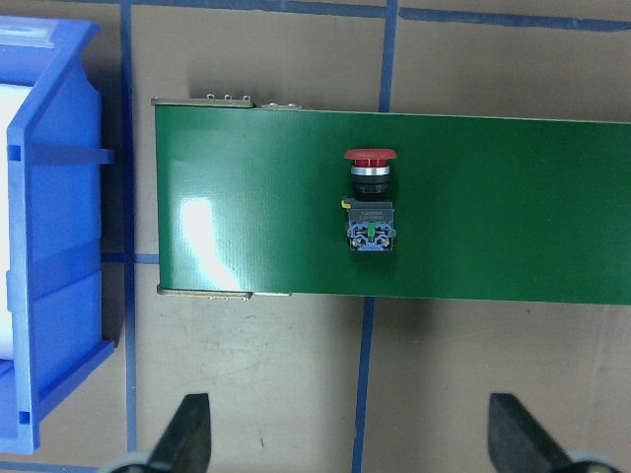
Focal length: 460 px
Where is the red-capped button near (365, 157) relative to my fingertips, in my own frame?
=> About 22 millimeters right, 98 millimeters up and 205 millimeters forward.
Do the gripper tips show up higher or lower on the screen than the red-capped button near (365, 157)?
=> The gripper tips are lower in the picture.
